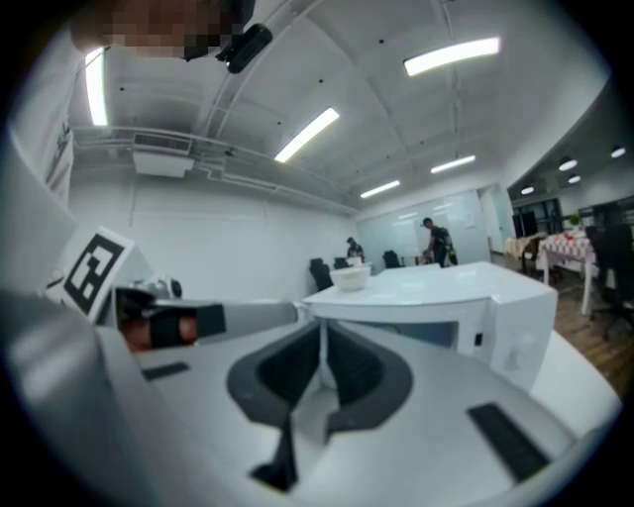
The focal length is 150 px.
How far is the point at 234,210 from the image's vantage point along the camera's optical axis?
118.24 inches

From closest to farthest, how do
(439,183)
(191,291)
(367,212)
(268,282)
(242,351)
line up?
1. (242,351)
2. (191,291)
3. (268,282)
4. (439,183)
5. (367,212)

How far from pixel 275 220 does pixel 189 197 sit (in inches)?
79.57

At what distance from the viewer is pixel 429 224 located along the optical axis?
2.672 metres

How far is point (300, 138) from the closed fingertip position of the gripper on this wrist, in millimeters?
2440

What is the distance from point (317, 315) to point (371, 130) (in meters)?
3.949

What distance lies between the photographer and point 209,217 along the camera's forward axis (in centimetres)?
260.9

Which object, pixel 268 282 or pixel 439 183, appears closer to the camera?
pixel 268 282

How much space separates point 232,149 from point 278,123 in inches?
45.86

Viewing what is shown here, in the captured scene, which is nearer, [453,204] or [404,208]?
[453,204]

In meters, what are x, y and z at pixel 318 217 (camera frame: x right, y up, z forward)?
(-0.031, 1.040, 4.746)

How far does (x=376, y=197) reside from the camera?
17.854 ft

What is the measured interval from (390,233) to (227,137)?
17.733ft

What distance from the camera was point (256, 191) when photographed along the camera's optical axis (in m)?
3.453

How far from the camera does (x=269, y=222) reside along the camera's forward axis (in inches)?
139.70

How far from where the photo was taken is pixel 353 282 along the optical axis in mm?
316

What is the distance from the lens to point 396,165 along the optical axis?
390.8 cm

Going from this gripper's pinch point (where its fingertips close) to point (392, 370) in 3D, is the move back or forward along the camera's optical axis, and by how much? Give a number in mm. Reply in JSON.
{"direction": "back", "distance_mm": 58}

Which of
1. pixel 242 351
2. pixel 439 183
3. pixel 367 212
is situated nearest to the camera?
pixel 242 351

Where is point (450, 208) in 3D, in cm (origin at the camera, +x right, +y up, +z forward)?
(392.2, 123.6, 356.4)

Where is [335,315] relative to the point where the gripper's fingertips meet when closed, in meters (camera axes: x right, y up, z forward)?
(0.039, -0.079, 0.177)

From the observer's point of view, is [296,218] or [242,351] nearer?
[242,351]

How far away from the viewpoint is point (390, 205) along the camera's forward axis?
501.9 centimetres

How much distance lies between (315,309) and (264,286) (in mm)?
3108

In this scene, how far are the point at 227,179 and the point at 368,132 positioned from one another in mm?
3205

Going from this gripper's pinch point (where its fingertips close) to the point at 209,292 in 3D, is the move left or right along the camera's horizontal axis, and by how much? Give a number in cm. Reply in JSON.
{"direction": "left", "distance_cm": 201.6}

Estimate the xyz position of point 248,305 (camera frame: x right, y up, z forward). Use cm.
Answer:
(-4.5, -3.6, 8.7)
